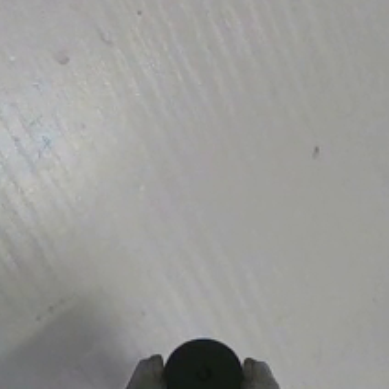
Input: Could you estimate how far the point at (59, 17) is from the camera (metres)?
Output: 0.164 m
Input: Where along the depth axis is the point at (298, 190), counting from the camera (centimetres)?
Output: 19.8 cm
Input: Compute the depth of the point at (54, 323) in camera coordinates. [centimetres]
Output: 16.2 cm
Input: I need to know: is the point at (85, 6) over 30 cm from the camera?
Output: no
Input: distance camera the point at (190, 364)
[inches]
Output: 5.1 in
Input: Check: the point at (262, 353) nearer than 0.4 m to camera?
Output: yes
